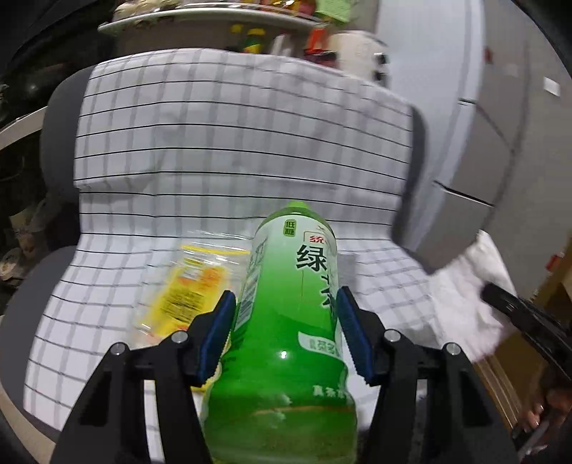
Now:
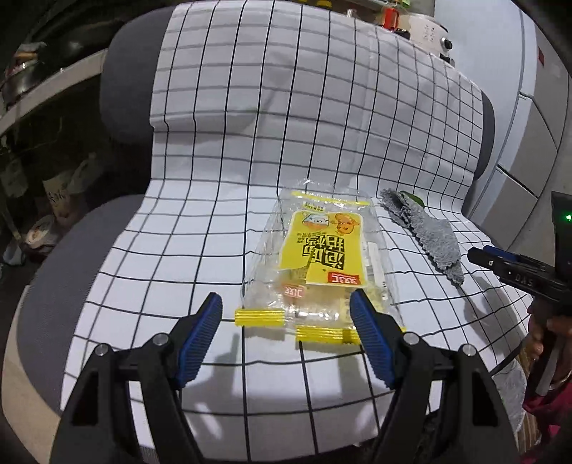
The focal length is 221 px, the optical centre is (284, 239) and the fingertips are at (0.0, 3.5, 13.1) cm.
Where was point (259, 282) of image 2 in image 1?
[137, 329]
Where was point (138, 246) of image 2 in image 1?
[69, 295]
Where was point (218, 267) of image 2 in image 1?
[117, 315]
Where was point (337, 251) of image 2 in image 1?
[192, 307]
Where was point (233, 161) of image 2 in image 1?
[141, 216]
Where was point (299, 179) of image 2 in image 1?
[197, 229]
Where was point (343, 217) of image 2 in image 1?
[212, 272]
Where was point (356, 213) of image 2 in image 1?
[226, 266]
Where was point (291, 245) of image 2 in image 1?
[161, 300]
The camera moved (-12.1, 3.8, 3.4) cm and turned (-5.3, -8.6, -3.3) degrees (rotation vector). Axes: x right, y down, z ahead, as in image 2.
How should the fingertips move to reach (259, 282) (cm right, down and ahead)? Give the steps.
In image 1: (137, 329)
Lens distortion: too large to triangulate
Depth: about 18.3 cm
Right of the camera = (x - centre x) * depth / focal length = (259 - 284) * 18.3 / 221 = -2.1 cm
Down from the camera = (y - centre y) * depth / focal length = (282 - 239) * 18.3 / 221 = 3.6 cm
From the fingertips = (right, down, depth) - fingertips = (-2.1, 3.6, 18.3) - (0.0, 3.5, 13.1) = (-2.1, 0.1, 5.2) cm
Is that point where the fingertips would close? no
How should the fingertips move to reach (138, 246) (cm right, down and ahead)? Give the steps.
In image 1: (69, 295)
Lens distortion: too large to triangulate
Depth: about 22.3 cm
Right of the camera: about -17.6 cm
Down from the camera: about 0.8 cm
From the fingertips = (right, down, depth) - fingertips = (-17.6, 0.8, 22.3) - (0.0, 3.5, 13.1) = (-17.6, -2.7, 9.2) cm
Is that point where the fingertips would close? no
